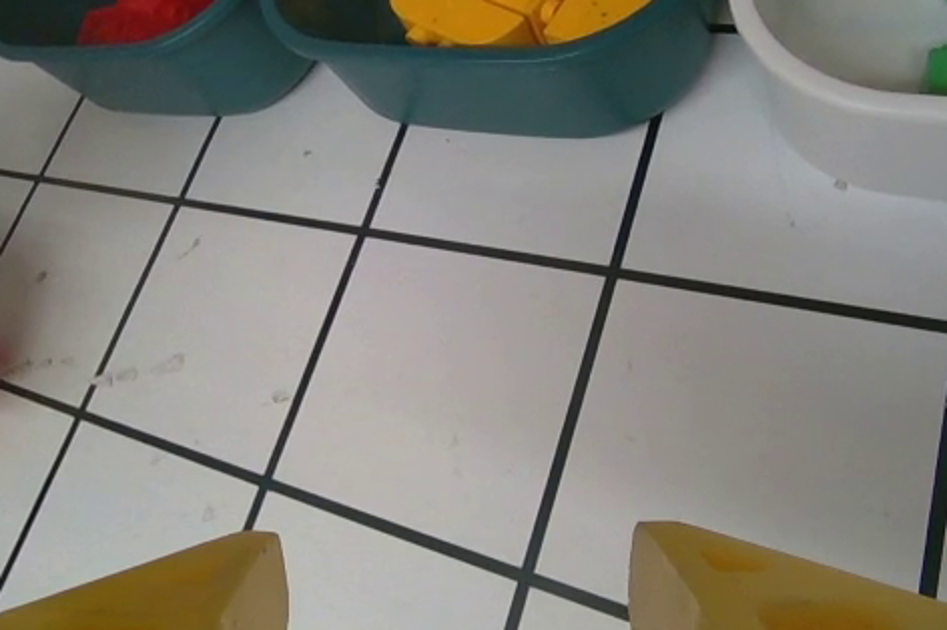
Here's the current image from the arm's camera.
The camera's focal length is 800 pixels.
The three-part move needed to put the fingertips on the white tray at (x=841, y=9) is 132 mm right, 35 mm up and 207 mm forward.
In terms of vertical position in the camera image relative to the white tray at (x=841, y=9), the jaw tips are further down.
